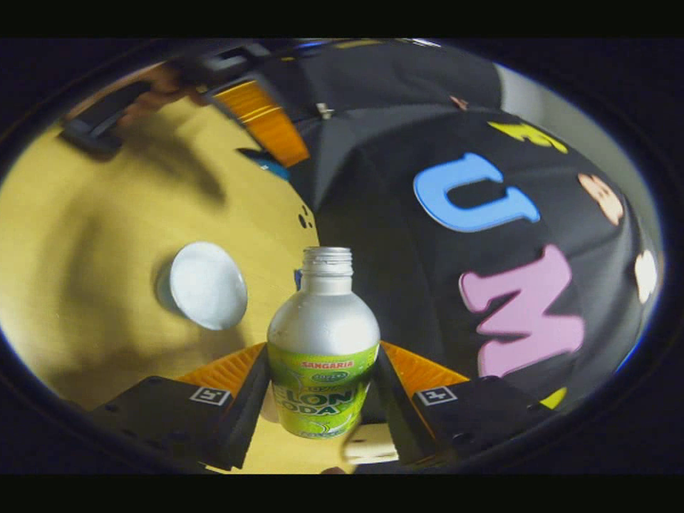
Prompt: What's the camera depth reading for the spot at (135, 246) in millimeters? Digits only.
Response: 134

Prompt: Find which of the spot at (414, 400) and the spot at (315, 313) lies farther from the camera.
Response: spot at (315, 313)

Prompt: What distance separates the spot at (414, 400) from the spot at (447, 301) in millimeters? Digits only.
Response: 418

Prompt: Report the depth difference of the spot at (439, 212) with respect to the spot at (372, 333). Measure in millimeters. Digits only.
Response: 386

Prompt: Depth of the spot at (447, 301) from the viewer in millimeters? Digits only.
Response: 437

Prompt: Along the viewing direction, how far away is the spot at (454, 235) in millimeters? Digits only.
Response: 473

